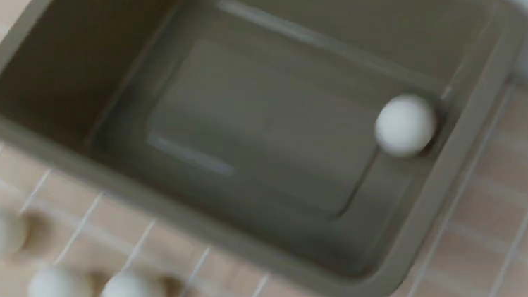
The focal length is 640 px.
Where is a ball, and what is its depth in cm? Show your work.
Position in the image: (406, 118)
Edge pixels: (382, 148), (427, 103)
Size in the image = √((427 − 382)² + (148 − 103)²) = 64 px
True size ≈ 4.6 cm
Distance from the camera = focal length × true size / size in the image = 640 × 4.6 / 64 = 46.0 cm
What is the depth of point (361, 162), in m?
0.472
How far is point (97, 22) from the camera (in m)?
0.479
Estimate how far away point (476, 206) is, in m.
0.451
